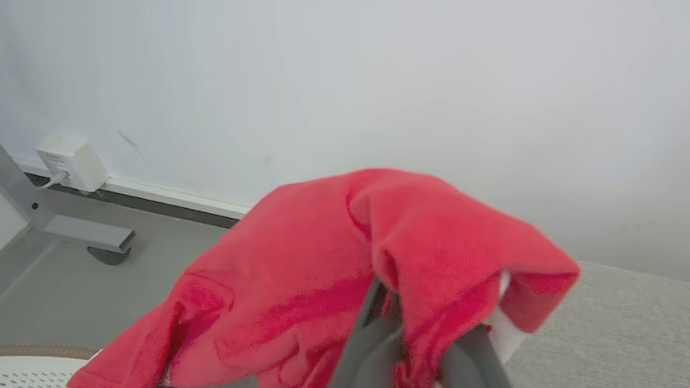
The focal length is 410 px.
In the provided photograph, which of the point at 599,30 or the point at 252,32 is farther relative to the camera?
the point at 252,32

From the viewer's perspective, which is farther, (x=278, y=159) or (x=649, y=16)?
(x=278, y=159)

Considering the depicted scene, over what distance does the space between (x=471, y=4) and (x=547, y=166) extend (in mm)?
210

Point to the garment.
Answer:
(307,290)

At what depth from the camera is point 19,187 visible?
0.780m

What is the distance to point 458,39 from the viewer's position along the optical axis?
0.409 m

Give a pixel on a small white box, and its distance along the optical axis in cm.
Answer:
[72, 162], 79.9 cm

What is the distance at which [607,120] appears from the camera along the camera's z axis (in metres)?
0.402

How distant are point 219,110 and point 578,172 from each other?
48.9 cm

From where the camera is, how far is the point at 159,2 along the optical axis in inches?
20.53

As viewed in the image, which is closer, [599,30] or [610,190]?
[599,30]

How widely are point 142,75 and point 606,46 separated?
593 mm

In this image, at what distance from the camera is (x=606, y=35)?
1.152ft

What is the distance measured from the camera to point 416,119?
1.623 feet

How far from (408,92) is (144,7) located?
34.2 cm

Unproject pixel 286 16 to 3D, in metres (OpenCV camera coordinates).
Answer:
(-0.065, -0.198, 0.470)

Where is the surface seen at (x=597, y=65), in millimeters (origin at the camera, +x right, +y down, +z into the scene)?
(245, -126, 371)

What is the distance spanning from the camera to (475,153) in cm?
49.3

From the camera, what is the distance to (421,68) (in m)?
0.446
